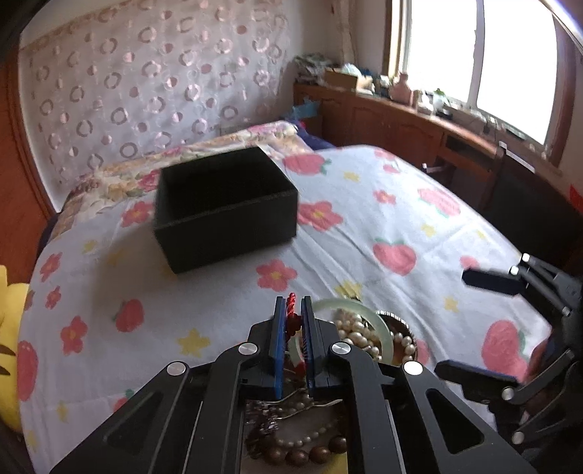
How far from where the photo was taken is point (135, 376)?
0.400 ft

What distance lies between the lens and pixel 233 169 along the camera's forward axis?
0.905 feet

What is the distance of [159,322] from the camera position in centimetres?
16.0

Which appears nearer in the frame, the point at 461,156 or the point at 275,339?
the point at 275,339

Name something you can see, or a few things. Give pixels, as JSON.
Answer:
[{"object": "red cord", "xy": [292, 305]}]

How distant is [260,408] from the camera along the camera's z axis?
0.106m

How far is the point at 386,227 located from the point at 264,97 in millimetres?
2036

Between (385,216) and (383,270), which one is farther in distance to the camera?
(385,216)

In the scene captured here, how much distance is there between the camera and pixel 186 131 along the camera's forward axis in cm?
169.0

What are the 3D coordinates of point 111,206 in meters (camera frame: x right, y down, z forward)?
(-0.734, -0.132, 0.732)

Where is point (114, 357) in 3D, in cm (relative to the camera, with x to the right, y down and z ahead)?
(-14.7, 9.7, 12.9)

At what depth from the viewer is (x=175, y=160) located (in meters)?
1.028

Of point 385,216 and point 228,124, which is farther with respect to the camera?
point 228,124

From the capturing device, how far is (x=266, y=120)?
6.485 ft

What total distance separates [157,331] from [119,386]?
0.061 meters

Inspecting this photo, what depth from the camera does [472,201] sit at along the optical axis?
3.783 ft

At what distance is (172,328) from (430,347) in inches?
8.21

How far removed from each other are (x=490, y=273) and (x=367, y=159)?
311 mm
